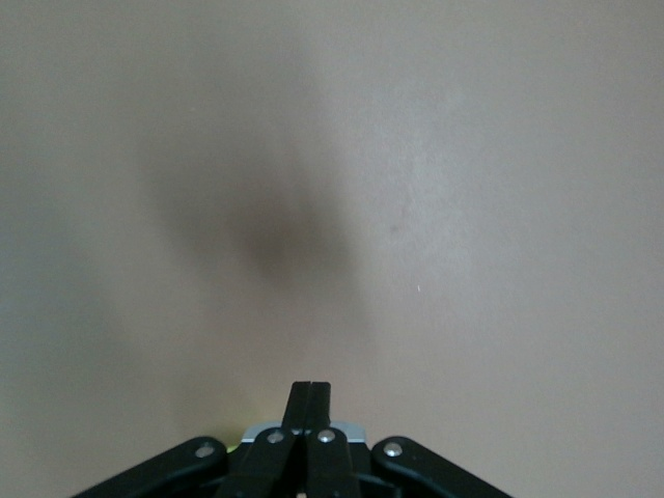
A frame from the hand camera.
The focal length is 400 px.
Measured in 3D, the distance from the spot at (363, 29) to the spot at (252, 92) is 3.1 inches.
Measured in 3D, the distance from the spot at (64, 417) to the spot at (358, 462) is 11.9 inches.
Measured in 3D, the distance from the spot at (221, 240) to the spot at (595, 309) is 10.4 inches.
The spot at (358, 462) lies at roughly 4.4 inches from the camera.
The depth of the spot at (600, 458) is 11.8 inches.
